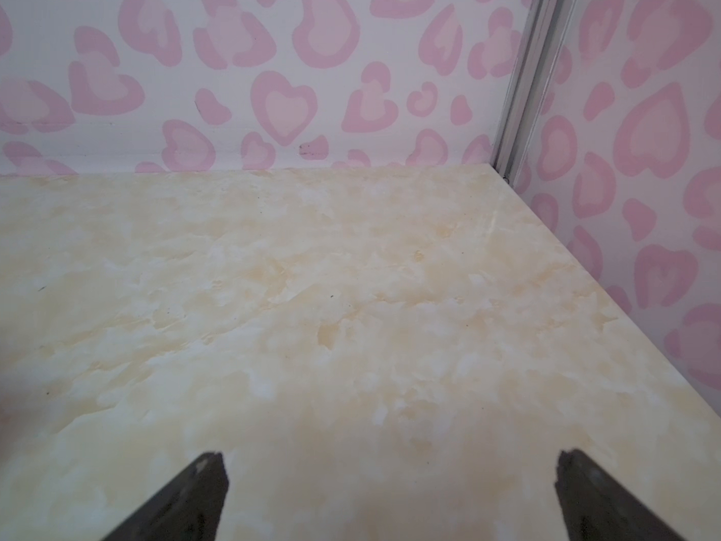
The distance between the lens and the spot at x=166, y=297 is 0.267 m.
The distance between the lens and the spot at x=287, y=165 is 0.454 m.
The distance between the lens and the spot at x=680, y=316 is 0.274 m.
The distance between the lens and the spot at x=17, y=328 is 0.245 m.
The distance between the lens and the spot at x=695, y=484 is 0.172 m.
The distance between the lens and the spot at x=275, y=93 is 0.402 m.
